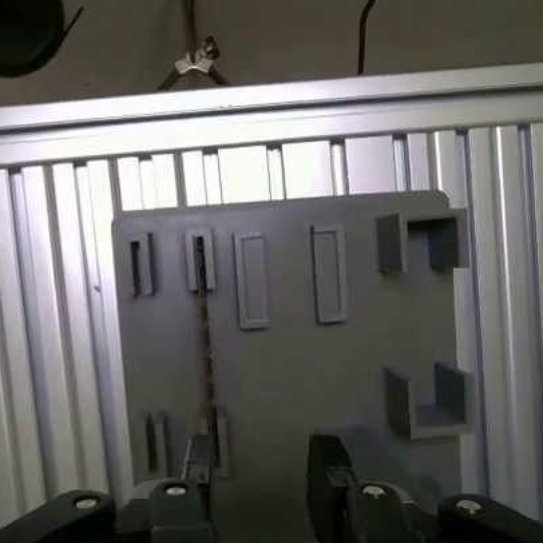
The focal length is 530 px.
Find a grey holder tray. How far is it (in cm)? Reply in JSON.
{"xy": [332, 317], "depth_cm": 31.7}
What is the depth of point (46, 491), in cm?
33.0
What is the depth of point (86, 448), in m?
0.33
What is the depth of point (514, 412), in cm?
33.9
